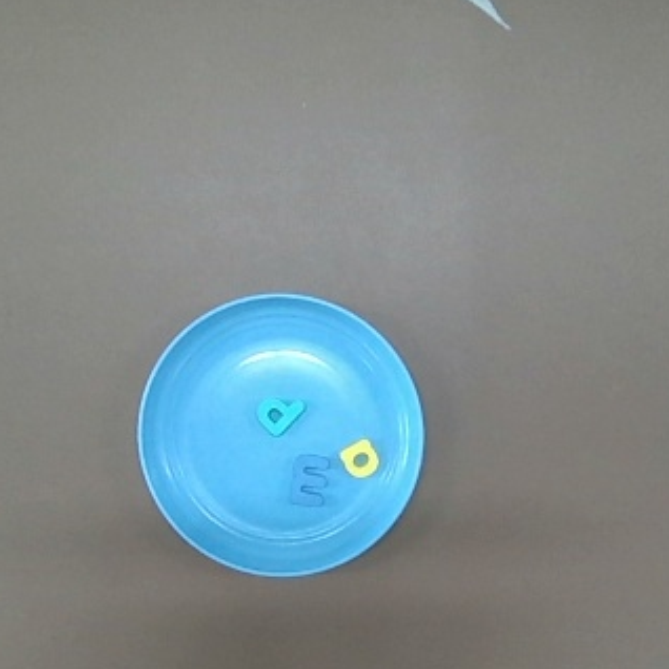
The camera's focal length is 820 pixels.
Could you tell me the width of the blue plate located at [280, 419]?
Looks like 19.7 cm.

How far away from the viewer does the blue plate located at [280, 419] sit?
I'd estimate 58.0 cm.

